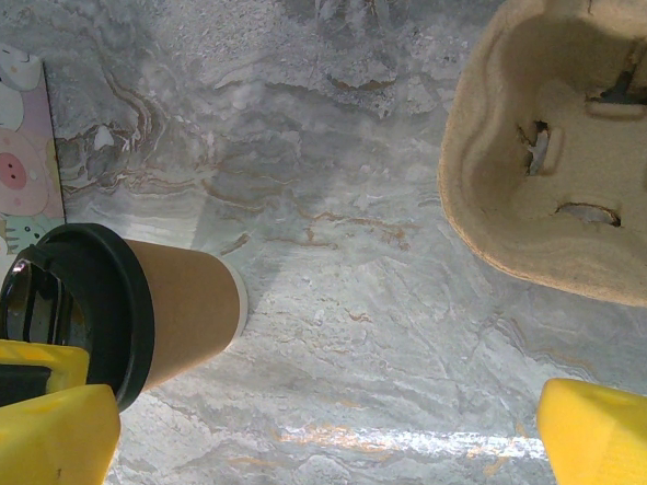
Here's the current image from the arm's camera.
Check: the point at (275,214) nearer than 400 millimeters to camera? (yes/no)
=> yes
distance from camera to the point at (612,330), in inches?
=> 7.0 inches
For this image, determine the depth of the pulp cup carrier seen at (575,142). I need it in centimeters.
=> 16.9 centimeters
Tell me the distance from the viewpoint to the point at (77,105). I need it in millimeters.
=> 336 millimeters
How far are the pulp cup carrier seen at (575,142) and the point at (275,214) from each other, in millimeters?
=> 155 millimeters
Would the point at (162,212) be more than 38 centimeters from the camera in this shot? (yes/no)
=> no
